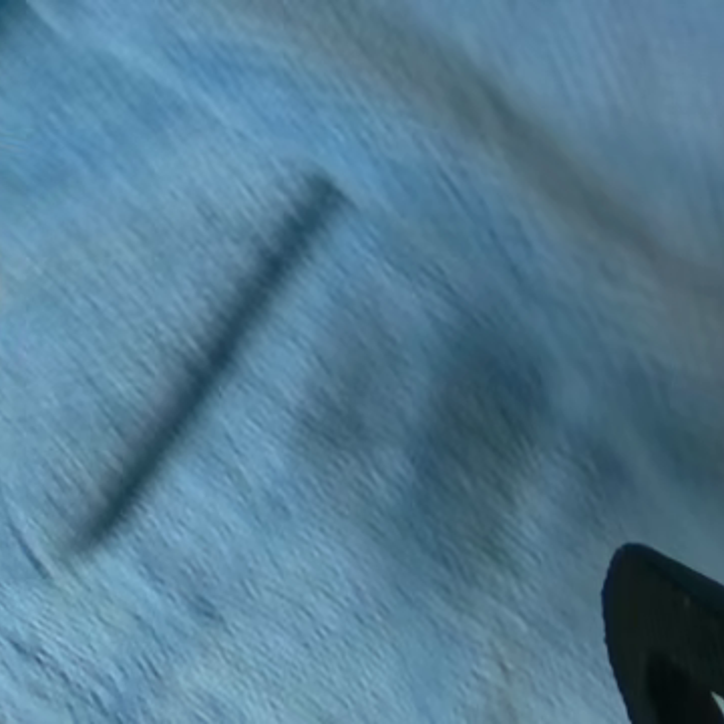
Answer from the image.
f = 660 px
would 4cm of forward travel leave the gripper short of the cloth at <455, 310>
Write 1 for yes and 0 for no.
1

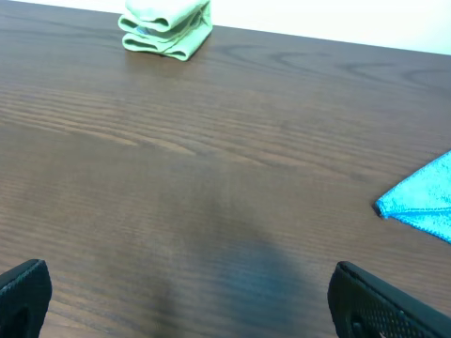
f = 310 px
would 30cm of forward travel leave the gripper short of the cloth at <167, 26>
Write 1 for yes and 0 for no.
1

